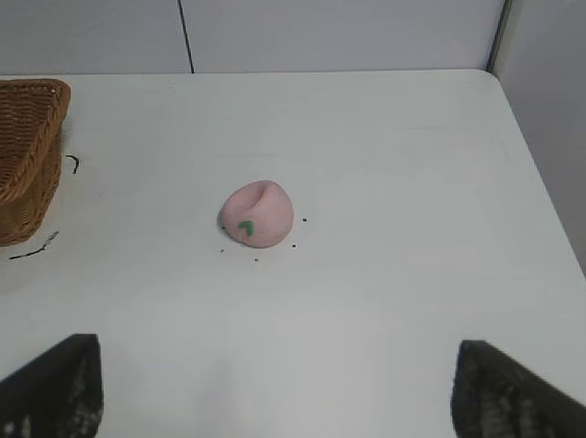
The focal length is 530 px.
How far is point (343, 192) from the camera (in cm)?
54.2
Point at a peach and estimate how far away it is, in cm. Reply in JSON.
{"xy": [256, 214], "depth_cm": 46.4}
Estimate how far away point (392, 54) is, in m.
0.69
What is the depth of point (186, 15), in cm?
65.8
